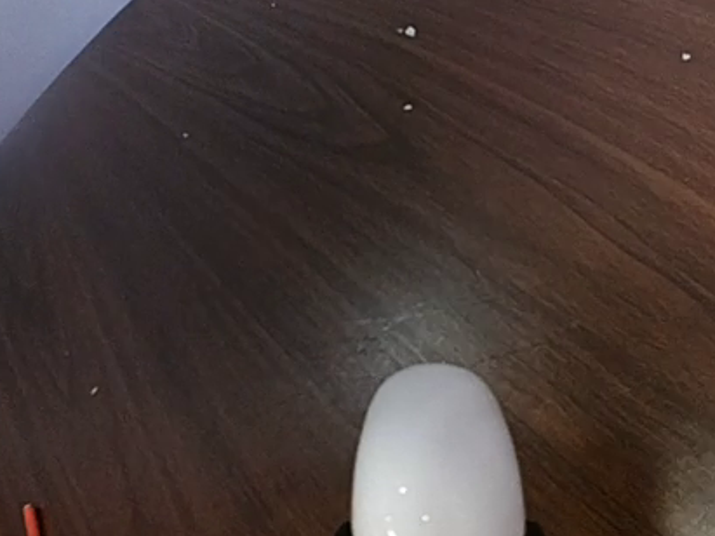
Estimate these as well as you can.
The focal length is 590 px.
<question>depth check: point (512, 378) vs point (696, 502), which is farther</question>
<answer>point (512, 378)</answer>
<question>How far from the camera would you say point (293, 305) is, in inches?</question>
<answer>9.2</answer>
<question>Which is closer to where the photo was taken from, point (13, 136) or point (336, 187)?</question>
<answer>point (336, 187)</answer>
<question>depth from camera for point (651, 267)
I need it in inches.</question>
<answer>6.8</answer>
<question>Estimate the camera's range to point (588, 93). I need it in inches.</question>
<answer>8.5</answer>
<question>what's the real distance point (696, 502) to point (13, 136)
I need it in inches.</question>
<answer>22.9</answer>
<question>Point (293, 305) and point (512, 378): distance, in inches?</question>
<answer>3.7</answer>
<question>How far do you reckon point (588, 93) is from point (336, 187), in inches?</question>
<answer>4.4</answer>
